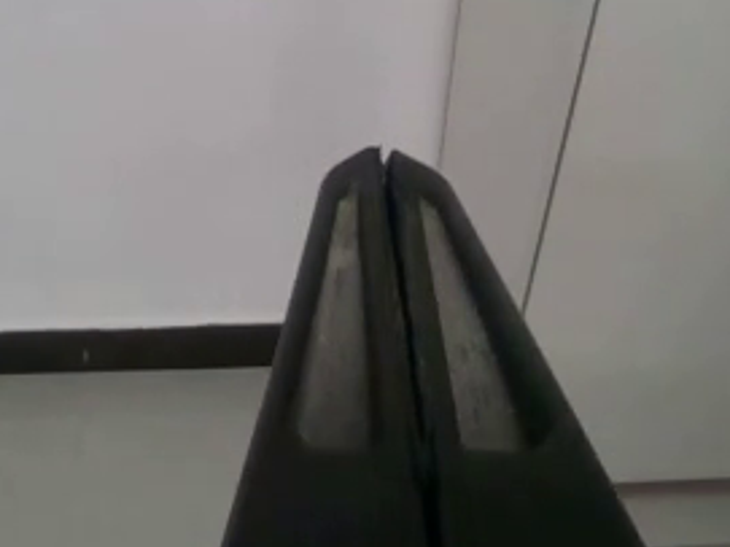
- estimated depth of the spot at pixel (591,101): 0.490 meters
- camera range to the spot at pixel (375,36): 0.737 meters
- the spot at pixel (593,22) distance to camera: 0.455 meters
